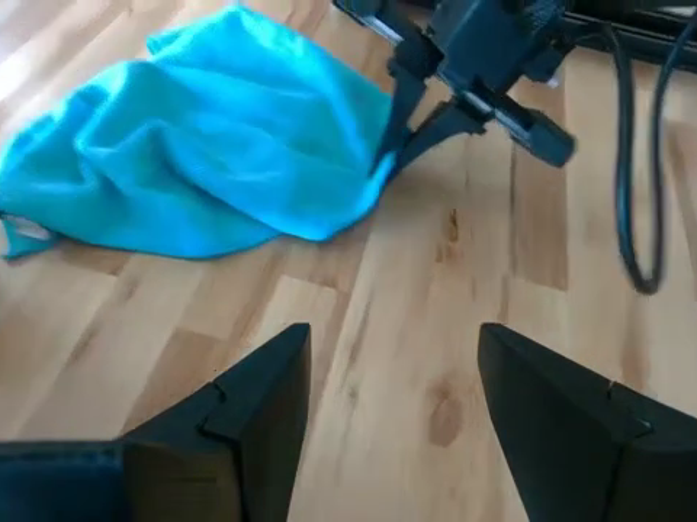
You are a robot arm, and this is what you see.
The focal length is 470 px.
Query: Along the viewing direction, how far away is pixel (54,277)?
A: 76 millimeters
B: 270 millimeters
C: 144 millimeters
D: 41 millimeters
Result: B: 270 millimeters
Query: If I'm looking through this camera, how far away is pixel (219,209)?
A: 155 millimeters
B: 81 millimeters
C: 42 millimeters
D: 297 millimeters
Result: D: 297 millimeters
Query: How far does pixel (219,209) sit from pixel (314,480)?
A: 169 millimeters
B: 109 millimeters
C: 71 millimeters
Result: A: 169 millimeters
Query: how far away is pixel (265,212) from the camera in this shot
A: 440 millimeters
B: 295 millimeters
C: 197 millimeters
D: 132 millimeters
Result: B: 295 millimeters
